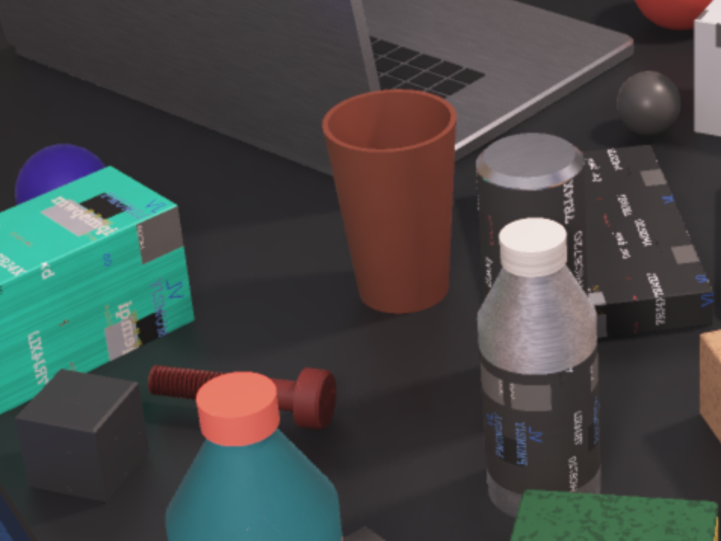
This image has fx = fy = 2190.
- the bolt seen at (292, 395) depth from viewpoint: 111 cm
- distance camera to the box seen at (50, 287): 114 cm
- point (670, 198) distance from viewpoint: 124 cm
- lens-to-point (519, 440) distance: 101 cm
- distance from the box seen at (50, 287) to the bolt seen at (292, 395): 14 cm
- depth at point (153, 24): 138 cm
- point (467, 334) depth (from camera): 118 cm
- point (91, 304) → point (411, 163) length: 18 cm
